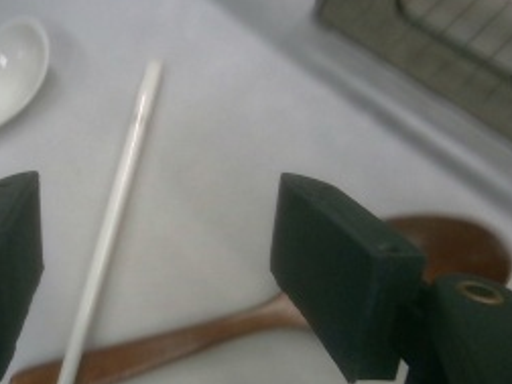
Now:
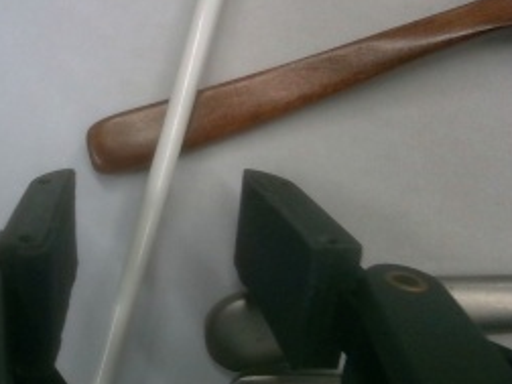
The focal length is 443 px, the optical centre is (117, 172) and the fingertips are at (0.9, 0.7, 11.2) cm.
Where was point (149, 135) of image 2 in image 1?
[51, 383]
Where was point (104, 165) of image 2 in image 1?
out of view
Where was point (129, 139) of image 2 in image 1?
out of view
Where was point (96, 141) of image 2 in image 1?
out of view
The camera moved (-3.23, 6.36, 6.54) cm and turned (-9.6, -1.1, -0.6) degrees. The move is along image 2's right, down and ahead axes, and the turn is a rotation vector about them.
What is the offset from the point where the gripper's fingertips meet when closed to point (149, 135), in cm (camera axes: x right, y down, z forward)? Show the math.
Same point in image 1: (51, 383)
Lens distortion: small
Corrected for the turn = (51, 383) rotated by (9.6, 1.1, 0.6) degrees = (62, 297)
Parallax in y = 297 - 135 = 162 px
Pixels from centre = 297 - 172 = 125 px
Depth = (focal length × move down - pixels from centre × move ahead) / parallax = (443 × 6.36 - 125 × 6.54) / 162 = (2817.48 - 817.5) / 162 = 1999.98 / 162 = 12.3 cm
Right of the camera = (x - centre x) × depth / focal length = (149 - 117) × 12.3 / 443 = 0.9 cm
Down from the camera = (y - centre y) × depth / focal length = (135 - 172) × 12.3 / 443 = -1.0 cm
From the fingertips = (right, down, depth) - fingertips = (0.9, -1.0, 12.3) - (0.9, 0.7, 11.2) = (0.0, -1.7, 1.1) cm
Between the fingers? no
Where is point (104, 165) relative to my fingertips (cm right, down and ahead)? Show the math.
Same point in image 1: out of view, so can't triangulate
Depth by eye ≈ 12.1 cm
Right of the camera = (x - centre x) × depth / focal length = (104 - 117) × 12.1 / 443 = -0.4 cm
Down from the camera = (y - centre y) × depth / focal length = (165 - 172) × 12.1 / 443 = -0.2 cm
From the fingertips = (right, down, depth) - fingertips = (-0.4, -0.2, 12.1) - (0.9, 0.7, 11.2) = (-1.3, -0.9, 0.9) cm
Between the fingers? maybe
